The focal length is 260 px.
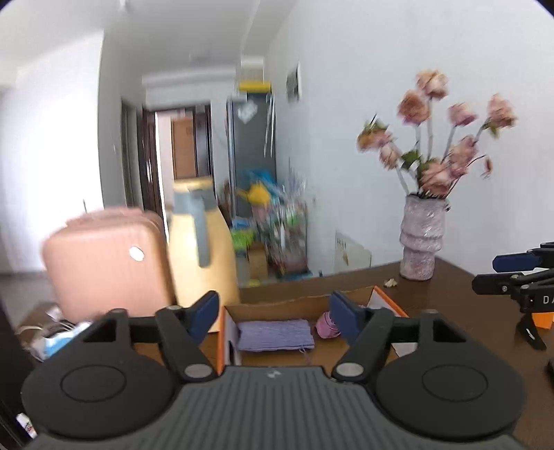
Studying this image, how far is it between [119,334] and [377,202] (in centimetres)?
126.2

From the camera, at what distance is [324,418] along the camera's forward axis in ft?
0.139

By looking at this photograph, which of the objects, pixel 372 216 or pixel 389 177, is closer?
pixel 389 177

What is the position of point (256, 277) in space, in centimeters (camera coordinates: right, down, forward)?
(-16.5, 39.9, 224.0)

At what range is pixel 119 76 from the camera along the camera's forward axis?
2.391 metres

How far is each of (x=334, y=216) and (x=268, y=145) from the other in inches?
63.86

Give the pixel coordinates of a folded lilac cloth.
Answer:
[275, 335]

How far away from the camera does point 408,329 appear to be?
0.086 meters

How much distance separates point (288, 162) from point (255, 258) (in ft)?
3.400

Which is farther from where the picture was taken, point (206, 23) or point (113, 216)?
point (206, 23)

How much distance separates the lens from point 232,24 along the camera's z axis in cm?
215.1

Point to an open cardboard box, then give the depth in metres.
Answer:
[277,305], 0.494 metres

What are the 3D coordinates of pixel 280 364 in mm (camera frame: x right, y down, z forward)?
(9, 227, 402)

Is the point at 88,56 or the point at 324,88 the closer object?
the point at 324,88

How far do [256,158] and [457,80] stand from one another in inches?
100.39

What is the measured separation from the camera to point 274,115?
2.808 m

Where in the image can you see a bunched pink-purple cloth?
[327,325]

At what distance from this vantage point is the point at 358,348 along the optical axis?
7.0 centimetres

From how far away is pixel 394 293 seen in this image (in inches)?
23.88

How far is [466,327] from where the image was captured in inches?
16.74
